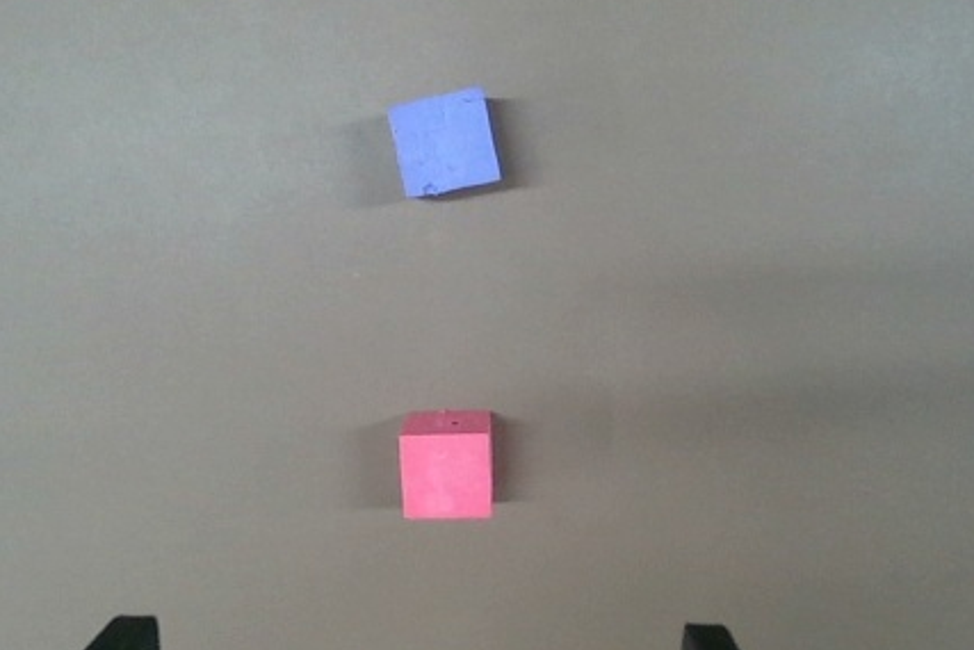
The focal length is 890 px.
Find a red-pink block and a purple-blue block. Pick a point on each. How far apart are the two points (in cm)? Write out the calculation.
Red-pink block: at (448, 477), depth: about 59.3 cm
Purple-blue block: at (441, 131), depth: about 55.5 cm
Gap in the image plane: about 22.3 cm
Depth gap = 59.3 - 55.5 = 3.8 cm
Straight-line distance = sqrt(gap in the image plane^2 + depth gap^2) = sqrt(22.3^2 + 3.8^2) = 22.6 cm
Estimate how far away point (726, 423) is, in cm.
64.1
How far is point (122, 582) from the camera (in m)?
0.674
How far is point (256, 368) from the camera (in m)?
0.643
